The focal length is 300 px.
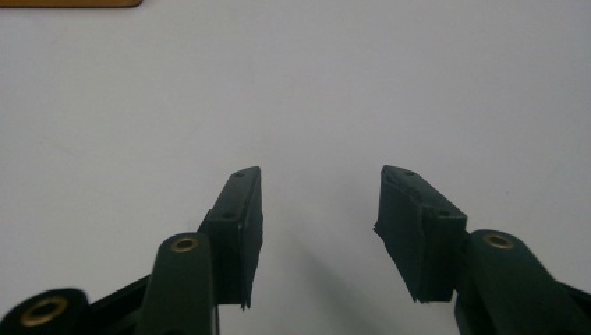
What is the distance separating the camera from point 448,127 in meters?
0.189

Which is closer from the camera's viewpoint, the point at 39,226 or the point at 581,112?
the point at 39,226

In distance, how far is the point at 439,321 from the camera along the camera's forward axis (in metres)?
0.130

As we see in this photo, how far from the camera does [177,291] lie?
0.055 meters

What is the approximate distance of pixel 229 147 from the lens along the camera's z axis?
0.597ft

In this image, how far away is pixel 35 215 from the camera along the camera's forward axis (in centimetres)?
15.9

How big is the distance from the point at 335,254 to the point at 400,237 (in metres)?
0.064

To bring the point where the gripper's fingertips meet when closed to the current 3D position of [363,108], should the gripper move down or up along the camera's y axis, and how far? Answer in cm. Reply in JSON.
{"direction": "up", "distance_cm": 4.5}

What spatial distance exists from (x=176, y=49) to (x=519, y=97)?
0.817 ft

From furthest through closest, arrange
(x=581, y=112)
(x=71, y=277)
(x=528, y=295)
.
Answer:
(x=581, y=112), (x=71, y=277), (x=528, y=295)

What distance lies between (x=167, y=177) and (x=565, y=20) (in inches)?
12.99

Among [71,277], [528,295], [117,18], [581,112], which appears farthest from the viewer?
[117,18]

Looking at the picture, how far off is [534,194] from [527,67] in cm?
11.1

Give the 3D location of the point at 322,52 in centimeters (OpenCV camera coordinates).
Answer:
(2.1, -8.7, 23.0)

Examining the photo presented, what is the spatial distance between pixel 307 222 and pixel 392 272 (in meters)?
0.047

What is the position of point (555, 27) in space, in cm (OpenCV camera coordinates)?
(21.1, -11.3, 24.4)

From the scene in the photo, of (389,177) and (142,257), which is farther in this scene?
(142,257)

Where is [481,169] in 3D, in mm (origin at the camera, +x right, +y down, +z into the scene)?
(107, 1, 172)

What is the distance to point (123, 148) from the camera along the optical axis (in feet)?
0.599

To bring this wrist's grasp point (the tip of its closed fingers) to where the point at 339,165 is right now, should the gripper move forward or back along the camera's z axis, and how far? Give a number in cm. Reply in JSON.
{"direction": "forward", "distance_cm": 6.2}

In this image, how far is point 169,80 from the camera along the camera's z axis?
0.215 m

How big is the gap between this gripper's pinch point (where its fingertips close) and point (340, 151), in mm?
71

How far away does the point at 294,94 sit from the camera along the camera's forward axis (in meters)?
0.206

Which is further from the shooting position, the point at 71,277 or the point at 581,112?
the point at 581,112

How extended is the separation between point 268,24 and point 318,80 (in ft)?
0.256

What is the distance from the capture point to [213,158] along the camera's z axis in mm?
178

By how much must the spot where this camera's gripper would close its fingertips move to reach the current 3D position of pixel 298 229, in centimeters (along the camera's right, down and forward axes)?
(-0.7, 2.5, 4.1)
